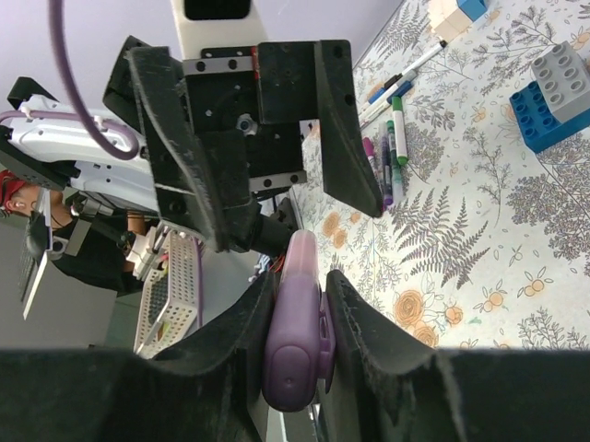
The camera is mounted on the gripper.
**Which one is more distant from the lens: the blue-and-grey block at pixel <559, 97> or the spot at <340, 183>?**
The blue-and-grey block at pixel <559, 97>.

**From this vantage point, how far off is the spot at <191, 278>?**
~987 mm.

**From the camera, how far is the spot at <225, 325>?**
~89 mm.

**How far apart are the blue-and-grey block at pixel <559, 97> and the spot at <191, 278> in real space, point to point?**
~854 mm.

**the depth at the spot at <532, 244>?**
~333 mm.

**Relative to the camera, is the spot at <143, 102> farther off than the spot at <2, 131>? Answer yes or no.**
No.

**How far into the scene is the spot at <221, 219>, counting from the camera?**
~195 mm.

